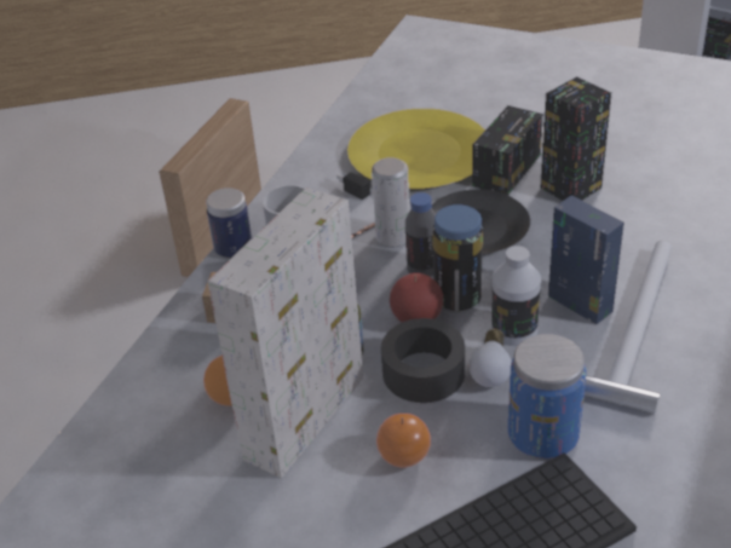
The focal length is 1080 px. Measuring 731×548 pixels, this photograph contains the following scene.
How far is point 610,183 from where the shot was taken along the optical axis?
174.7cm

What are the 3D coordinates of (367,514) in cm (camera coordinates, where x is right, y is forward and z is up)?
(0.2, 127.2, -28.4)

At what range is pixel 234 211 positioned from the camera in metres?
1.60

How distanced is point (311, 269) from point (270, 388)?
144mm

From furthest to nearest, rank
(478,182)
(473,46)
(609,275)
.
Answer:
(473,46) > (478,182) > (609,275)

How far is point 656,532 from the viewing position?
4.036ft

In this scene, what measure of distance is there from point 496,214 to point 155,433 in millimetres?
640

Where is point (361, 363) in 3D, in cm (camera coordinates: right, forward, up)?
(-0.6, 142.2, -11.8)

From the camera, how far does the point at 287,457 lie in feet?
4.32

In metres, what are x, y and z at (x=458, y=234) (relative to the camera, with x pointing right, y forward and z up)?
(0.123, 1.440, 0.053)

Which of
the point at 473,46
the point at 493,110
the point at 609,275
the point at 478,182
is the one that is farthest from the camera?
the point at 473,46

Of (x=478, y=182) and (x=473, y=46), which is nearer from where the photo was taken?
(x=478, y=182)

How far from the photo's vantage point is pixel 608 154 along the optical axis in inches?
71.27

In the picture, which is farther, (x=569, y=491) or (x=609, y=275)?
(x=609, y=275)

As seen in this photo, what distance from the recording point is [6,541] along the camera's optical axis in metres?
1.27

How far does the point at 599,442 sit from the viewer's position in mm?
1337

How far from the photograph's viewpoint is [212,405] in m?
1.42

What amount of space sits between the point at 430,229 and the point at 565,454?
1.294ft

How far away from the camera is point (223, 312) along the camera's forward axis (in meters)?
1.18

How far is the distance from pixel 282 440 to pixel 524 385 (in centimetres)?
29.5

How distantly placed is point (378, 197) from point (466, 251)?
0.20m

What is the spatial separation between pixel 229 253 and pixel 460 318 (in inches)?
14.72
